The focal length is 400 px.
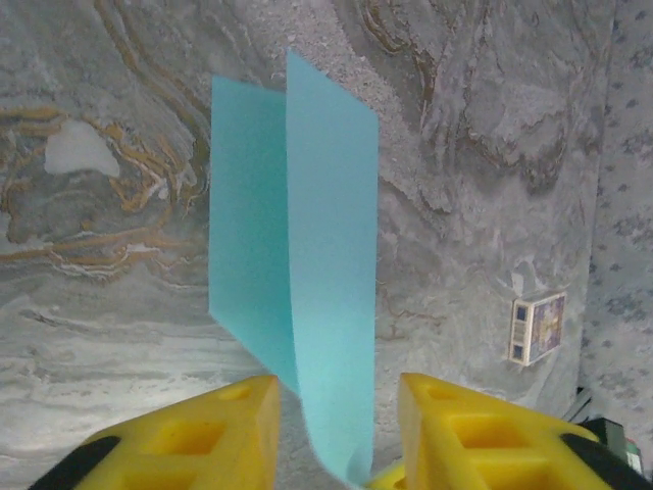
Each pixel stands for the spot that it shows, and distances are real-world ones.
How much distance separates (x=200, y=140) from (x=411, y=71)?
5.67 inches

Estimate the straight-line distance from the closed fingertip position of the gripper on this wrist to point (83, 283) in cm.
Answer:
9.7

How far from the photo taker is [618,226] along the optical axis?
0.57m

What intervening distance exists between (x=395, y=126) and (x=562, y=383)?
45.0 cm

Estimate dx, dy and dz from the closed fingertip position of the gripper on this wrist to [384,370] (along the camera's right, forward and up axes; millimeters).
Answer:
(32, 158, -43)

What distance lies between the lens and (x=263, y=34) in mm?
170

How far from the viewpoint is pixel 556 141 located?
0.41 m

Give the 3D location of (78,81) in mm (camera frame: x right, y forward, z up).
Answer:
(-81, 127, 53)

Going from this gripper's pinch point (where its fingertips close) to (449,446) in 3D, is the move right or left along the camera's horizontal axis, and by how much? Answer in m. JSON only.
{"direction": "right", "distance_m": 0.017}

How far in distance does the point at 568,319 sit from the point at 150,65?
52.9 cm

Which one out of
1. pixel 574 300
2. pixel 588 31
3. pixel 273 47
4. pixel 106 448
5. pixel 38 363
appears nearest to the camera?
pixel 106 448

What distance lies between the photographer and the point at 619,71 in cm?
55.0

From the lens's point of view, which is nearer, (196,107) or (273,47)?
(196,107)

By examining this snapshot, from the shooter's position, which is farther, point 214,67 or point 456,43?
point 456,43

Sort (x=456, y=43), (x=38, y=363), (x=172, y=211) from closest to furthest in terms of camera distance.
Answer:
1. (x=38, y=363)
2. (x=172, y=211)
3. (x=456, y=43)

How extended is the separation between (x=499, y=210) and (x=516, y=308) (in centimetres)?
10.1

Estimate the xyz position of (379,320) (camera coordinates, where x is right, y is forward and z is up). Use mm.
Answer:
(29, 243, -45)

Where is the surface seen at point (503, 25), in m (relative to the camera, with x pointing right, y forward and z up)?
(0.134, 0.309, 0.172)

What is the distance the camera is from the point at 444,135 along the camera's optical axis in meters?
0.27

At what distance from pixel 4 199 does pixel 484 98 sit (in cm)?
29.7

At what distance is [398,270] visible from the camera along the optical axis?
0.822 ft

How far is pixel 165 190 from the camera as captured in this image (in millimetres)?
149

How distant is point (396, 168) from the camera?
0.786ft

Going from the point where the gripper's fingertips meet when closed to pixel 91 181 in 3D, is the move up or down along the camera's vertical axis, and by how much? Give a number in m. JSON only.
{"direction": "up", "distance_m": 0.057}

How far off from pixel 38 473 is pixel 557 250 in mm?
472

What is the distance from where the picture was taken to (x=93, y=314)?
13.7 cm
